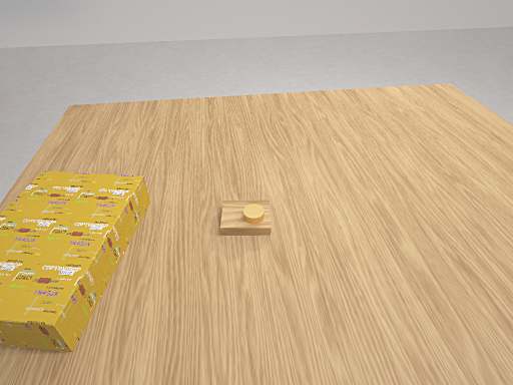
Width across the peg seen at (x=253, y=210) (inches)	1
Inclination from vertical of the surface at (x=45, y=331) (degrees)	0
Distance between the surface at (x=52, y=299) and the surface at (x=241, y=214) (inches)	9
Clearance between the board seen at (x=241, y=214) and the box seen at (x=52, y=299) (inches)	4
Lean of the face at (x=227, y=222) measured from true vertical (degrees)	90
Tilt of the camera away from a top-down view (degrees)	51
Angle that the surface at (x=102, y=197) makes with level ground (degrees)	0
